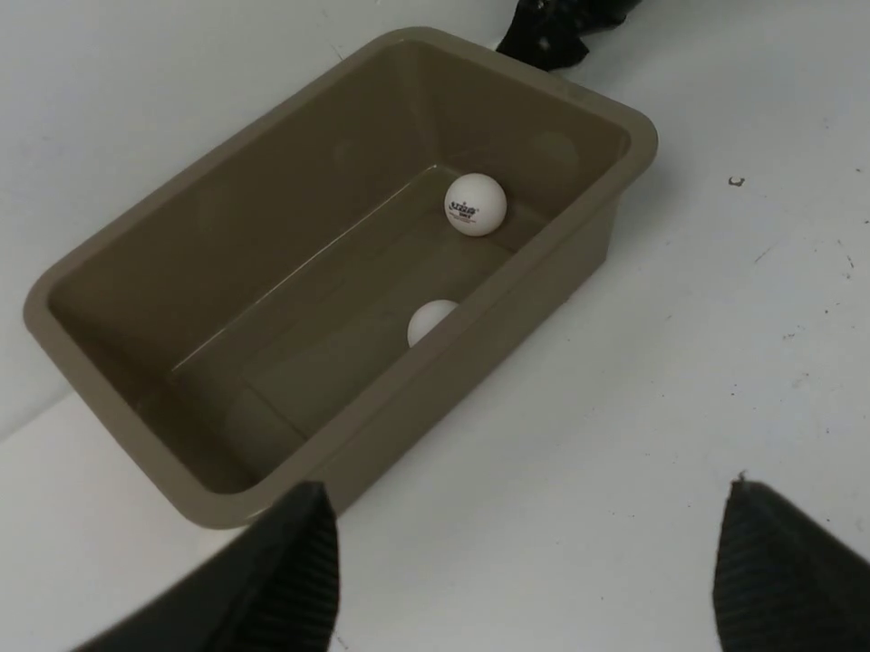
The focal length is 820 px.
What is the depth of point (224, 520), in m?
0.331
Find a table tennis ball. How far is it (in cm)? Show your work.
Pixel: (474, 200)
Edge pixels: (444, 204), (506, 204)
Span in pixels = 506 - 444 = 62 px
True span ≈ 4.0 cm
Distance from the camera = focal length · true span / span in pixels = 820 · 4.0 / 62 = 52.9 cm
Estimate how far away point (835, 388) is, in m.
0.437
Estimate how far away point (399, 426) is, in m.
0.399
